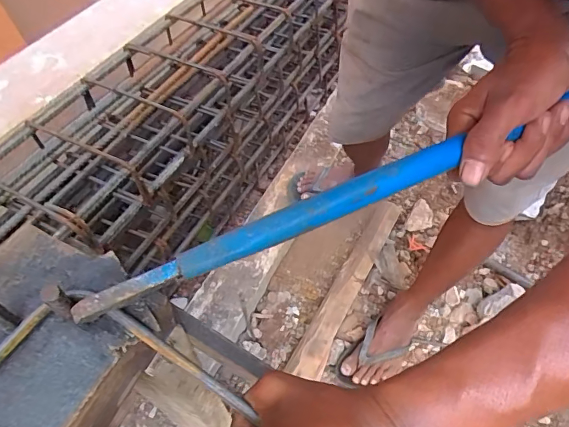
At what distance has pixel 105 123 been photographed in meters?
0.930

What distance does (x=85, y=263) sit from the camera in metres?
0.315

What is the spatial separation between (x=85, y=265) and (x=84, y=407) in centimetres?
9.3

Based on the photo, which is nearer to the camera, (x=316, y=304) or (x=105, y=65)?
(x=105, y=65)

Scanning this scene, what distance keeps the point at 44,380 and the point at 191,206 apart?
28.40 inches

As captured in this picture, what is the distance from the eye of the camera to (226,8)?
113.7cm

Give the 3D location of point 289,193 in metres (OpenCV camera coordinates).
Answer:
(0.016, -0.057, 1.244)

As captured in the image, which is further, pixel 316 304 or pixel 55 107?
pixel 316 304

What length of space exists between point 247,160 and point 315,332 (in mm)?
492

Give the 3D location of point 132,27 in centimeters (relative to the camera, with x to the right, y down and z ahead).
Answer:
(-35.7, -44.1, 105.4)

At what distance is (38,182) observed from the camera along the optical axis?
834 mm

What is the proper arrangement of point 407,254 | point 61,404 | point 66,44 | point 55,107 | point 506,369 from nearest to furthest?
1. point 506,369
2. point 61,404
3. point 55,107
4. point 66,44
5. point 407,254

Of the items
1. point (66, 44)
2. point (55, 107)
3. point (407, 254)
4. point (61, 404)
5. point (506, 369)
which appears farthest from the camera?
point (407, 254)

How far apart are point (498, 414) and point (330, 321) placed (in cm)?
83.0

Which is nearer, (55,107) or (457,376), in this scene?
(457,376)

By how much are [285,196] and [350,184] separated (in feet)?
3.085

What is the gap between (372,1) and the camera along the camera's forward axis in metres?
0.622

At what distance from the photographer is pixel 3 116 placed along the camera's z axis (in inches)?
34.37

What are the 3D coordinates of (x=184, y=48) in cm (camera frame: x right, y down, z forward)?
(-23.5, -39.0, 104.5)

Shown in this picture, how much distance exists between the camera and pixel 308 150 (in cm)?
133.2

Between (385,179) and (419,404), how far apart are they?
14.6 centimetres

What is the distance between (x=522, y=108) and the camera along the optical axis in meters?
0.301

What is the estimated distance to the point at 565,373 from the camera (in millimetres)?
224
